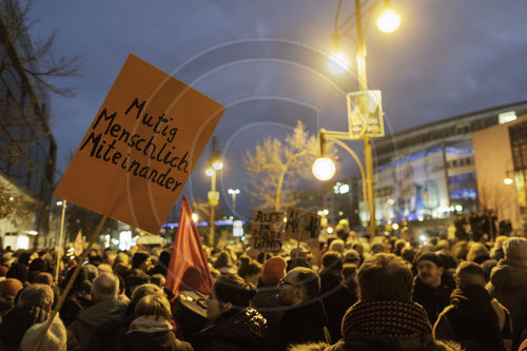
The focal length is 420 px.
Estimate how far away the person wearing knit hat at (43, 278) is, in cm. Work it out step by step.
Endpoints: (34, 278), (53, 281)
True size: about 28.3 cm
Apparent size = sqrt((53 - 34)^2 + (281 - 278)^2) = 19 px
Depth = focal length * true size / apparent size = 420 * 28.3 / 19 = 625.6 cm
